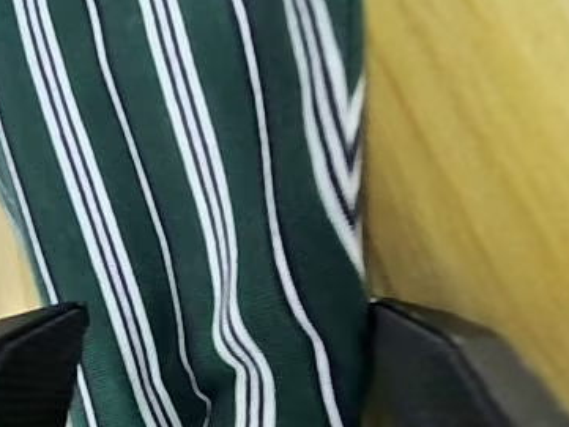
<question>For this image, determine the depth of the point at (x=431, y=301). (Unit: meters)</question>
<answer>0.100m.</answer>
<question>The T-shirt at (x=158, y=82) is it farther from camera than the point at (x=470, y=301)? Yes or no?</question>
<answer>Yes.</answer>
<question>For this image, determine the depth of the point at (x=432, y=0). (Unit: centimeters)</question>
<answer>10.7cm.</answer>
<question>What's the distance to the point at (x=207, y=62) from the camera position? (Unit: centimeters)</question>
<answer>11.1cm.</answer>
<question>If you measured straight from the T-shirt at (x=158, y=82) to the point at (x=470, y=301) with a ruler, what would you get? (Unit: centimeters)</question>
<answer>8.9cm.</answer>
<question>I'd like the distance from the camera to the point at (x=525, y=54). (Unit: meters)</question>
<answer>0.096m.</answer>
